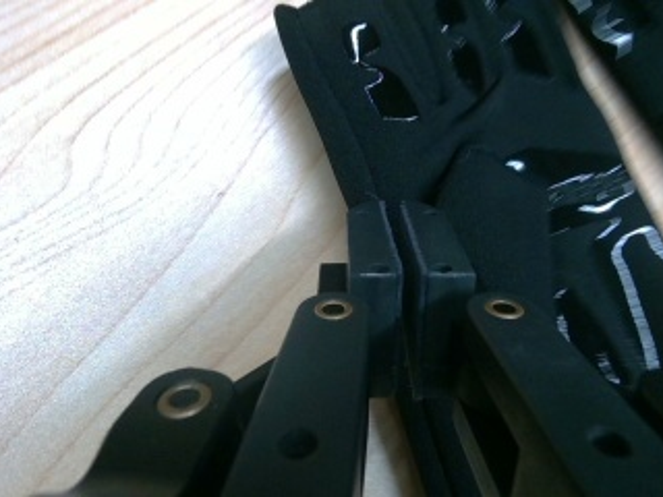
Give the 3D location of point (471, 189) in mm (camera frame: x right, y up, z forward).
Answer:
(42, 18, 132)

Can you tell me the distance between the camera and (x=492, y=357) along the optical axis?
0.210 ft

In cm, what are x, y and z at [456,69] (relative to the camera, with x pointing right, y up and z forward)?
(4.2, 6.0, 14.7)

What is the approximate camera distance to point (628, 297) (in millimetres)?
132

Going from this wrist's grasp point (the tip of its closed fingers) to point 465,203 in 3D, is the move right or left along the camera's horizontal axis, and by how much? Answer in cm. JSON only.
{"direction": "right", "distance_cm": 2.2}

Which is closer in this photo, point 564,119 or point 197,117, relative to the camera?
point 197,117

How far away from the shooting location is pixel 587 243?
0.136 m

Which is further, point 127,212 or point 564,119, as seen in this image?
point 564,119

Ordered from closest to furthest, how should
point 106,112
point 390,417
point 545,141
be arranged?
point 390,417 < point 106,112 < point 545,141

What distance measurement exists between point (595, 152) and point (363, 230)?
10.5 cm

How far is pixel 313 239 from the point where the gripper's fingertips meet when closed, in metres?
0.025

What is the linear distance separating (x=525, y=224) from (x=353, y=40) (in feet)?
0.249

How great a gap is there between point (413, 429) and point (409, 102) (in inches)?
3.69

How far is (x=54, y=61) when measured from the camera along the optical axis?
121 millimetres

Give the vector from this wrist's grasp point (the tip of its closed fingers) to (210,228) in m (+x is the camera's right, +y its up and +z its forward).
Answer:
(-0.048, 0.007, 0.006)

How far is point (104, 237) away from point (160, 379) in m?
0.060

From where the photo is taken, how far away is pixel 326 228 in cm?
12.3

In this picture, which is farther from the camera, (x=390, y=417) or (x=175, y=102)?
(x=175, y=102)

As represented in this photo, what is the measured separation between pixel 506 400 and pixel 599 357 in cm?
8.2

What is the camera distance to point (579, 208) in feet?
0.461

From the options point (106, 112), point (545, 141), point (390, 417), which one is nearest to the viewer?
point (390, 417)

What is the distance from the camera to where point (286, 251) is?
0.119 meters

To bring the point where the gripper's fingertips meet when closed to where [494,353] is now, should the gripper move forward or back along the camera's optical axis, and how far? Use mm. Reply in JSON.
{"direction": "back", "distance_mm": 47}

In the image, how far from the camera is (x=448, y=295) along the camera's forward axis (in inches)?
3.14

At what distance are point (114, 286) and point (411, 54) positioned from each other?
11.0cm

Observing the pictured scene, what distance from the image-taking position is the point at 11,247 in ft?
0.353

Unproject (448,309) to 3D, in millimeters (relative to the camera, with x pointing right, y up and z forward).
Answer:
(21, -11, 81)
